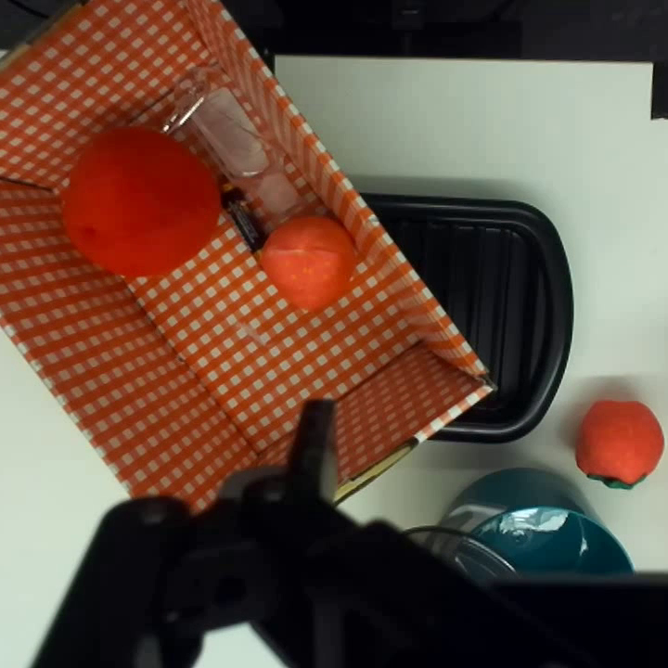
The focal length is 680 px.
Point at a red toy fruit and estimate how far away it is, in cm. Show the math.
Pixel: (141, 200)
Edge pixels: (102, 266), (178, 144)
Apparent size = √((178 - 102)² + (266 - 144)²) = 144 px
Actual size ≈ 7.6 cm
Distance from the camera = focal length · actual size / apparent size = 680 · 7.6 / 144 = 35.9 cm
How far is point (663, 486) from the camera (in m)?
0.465
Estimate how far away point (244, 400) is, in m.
0.427
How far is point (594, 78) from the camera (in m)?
0.427
